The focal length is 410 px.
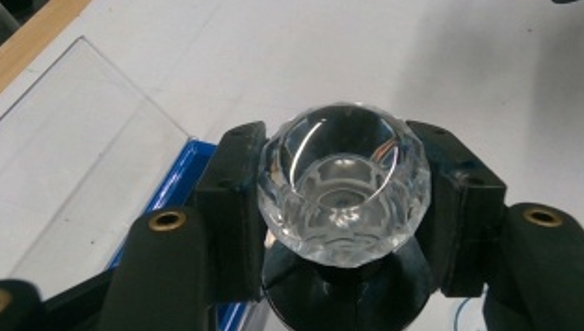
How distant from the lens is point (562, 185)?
212mm

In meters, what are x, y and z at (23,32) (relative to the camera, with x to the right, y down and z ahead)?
(-0.292, -0.144, 0.461)

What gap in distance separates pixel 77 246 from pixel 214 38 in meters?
0.200

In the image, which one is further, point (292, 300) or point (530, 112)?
point (530, 112)

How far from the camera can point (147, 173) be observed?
0.280 m

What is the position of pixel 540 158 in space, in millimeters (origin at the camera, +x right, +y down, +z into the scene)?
(143, -4, 224)

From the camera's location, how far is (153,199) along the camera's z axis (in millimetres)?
243

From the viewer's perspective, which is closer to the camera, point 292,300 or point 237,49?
point 292,300

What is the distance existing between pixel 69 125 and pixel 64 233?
0.077m

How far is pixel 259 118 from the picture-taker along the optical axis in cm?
28.8

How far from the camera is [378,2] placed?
1.108 ft

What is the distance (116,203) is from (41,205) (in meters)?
0.041

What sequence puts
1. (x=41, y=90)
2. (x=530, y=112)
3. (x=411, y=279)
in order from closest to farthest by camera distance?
(x=411, y=279)
(x=41, y=90)
(x=530, y=112)

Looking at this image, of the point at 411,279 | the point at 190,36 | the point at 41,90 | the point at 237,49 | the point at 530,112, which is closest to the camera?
the point at 411,279

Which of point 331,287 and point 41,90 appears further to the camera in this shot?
point 41,90

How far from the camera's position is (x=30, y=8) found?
1876 millimetres

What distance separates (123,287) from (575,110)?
271mm

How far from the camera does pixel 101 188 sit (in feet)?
0.919

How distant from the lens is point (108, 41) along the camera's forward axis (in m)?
0.385

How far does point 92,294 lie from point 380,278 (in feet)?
0.219

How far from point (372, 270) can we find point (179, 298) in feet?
0.190

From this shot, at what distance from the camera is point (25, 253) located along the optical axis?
26.1 centimetres

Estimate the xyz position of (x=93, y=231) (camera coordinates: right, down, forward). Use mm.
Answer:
(-125, 42, 261)
